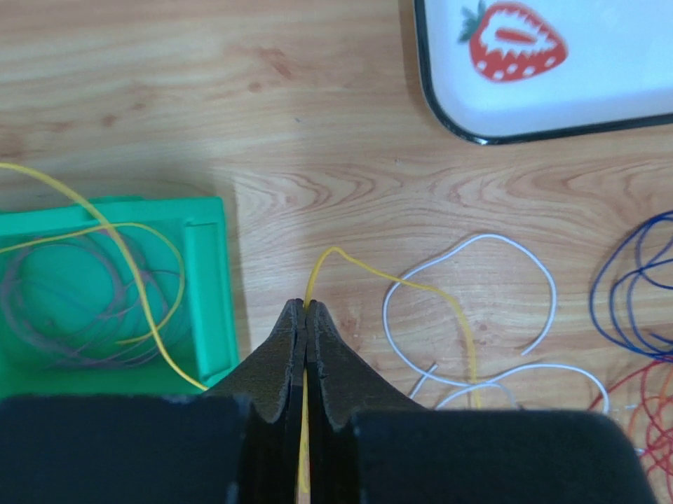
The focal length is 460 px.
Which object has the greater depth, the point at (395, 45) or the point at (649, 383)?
The point at (649, 383)
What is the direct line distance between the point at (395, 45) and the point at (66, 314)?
28.0 cm
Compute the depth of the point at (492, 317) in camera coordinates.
31.9 cm
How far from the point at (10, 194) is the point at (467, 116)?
30.0 cm
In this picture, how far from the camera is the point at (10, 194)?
28.6 cm
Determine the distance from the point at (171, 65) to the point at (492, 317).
26.8 cm
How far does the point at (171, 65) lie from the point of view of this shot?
27.9 cm
